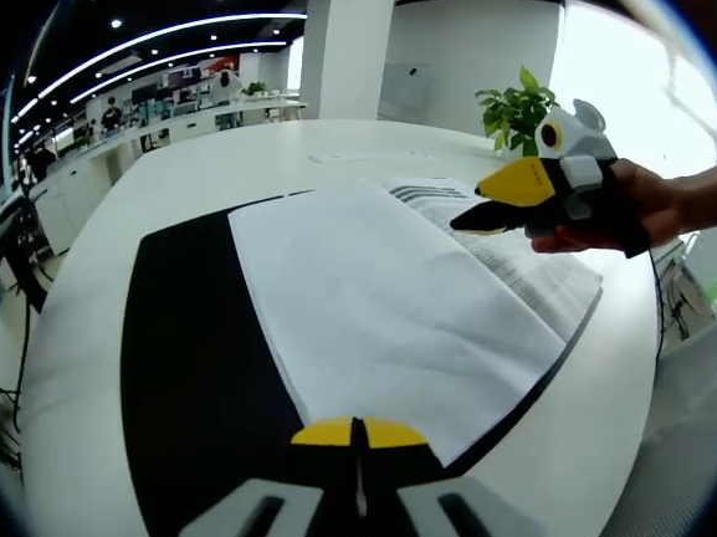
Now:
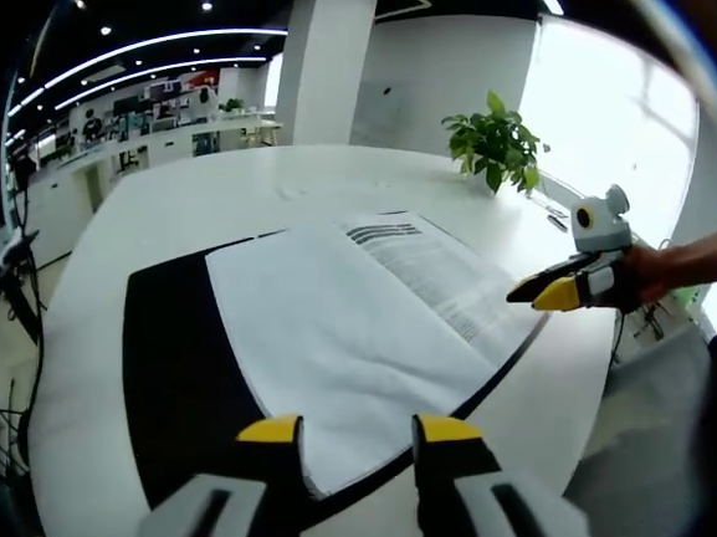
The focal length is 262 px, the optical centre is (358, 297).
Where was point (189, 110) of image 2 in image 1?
[210, 95]
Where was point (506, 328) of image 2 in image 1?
[567, 300]
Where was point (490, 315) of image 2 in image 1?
[550, 284]
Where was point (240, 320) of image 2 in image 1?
[268, 279]
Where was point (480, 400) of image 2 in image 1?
[550, 380]
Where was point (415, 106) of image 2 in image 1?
[442, 86]
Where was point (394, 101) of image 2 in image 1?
[421, 81]
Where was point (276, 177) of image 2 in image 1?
[306, 143]
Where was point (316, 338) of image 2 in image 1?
[363, 300]
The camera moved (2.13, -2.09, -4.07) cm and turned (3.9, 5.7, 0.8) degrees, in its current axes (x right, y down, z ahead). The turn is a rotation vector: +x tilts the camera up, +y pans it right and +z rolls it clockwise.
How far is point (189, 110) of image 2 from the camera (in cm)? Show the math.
Same point in image 1: (210, 95)
Lens distortion: too large to triangulate
Estimated depth: about 277.2 cm
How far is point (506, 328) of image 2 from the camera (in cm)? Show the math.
Same point in image 1: (567, 300)
Lens distortion: too large to triangulate
Estimated depth: about 25.7 cm
